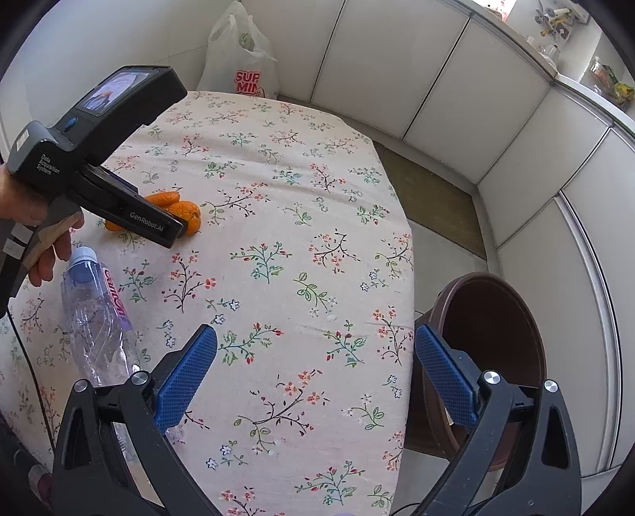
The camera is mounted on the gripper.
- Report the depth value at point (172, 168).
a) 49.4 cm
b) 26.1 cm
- b
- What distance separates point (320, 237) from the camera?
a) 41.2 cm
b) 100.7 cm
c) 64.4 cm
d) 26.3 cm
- d
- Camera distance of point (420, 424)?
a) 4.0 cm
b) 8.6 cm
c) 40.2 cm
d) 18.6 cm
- d
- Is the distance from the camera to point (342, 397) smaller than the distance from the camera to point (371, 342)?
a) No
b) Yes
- b
